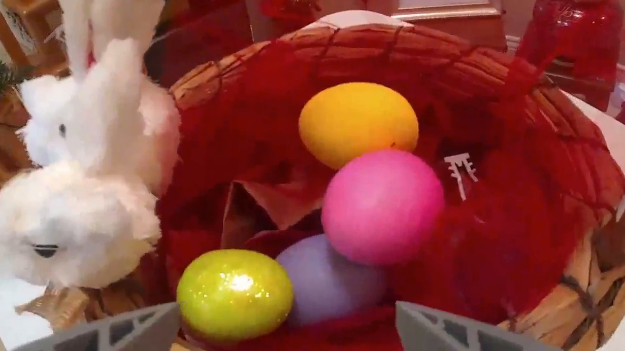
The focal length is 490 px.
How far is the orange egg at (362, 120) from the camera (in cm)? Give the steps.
Actual size ≈ 4.8 cm
Edge pixels: (300, 136), (412, 108)
Size in the image = sqrt((412 - 300)^2 + (136 - 108)^2) = 115 px
Distance = focal length * actual size / size in the image = 490 * 4.8 / 115 = 20.5 cm
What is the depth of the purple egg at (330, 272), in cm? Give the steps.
Actual size ≈ 3.2 cm
Edge pixels: (322, 234), (341, 317)
Size in the image = sqrt((341 - 322)^2 + (317 - 234)^2) = 85 px
Distance = focal length * actual size / size in the image = 490 * 3.2 / 85 = 18.4 cm
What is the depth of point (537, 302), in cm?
15.7
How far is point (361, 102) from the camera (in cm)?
20.5
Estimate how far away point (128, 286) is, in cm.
19.1
